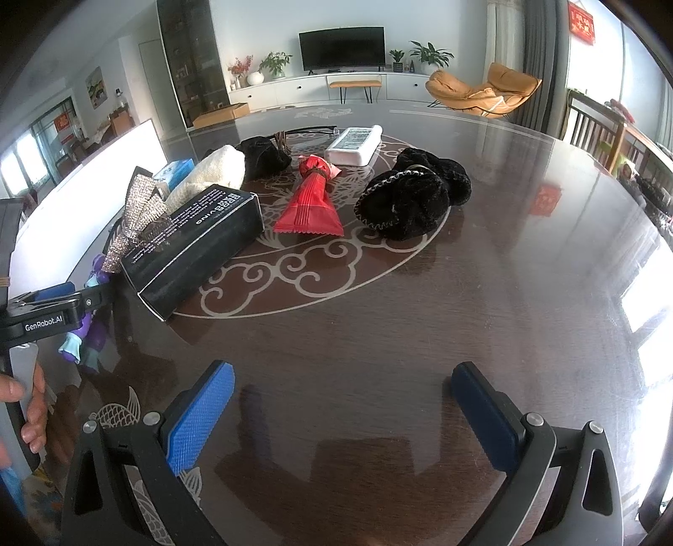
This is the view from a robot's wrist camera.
How far is the spot at (332, 291) from me, looking through this camera, in mm? A rough figure will do. Spell it out.
Answer: one hundred fifty-one millimetres
I want to know how far the red pleated foil packet at (311, 201) is from the camera. Measure in mm. A rough figure will do. Spell it out.
Answer: one hundred sixty-six millimetres
Which is further into the scene, the fuzzy black pouch at (408, 201) or the spot at (441, 145)?
Answer: the spot at (441, 145)
Need depth of the spot at (149, 135) from the camera. Measure in mm. A rough figure will do. Spell it out.
Answer: three hundred three millimetres
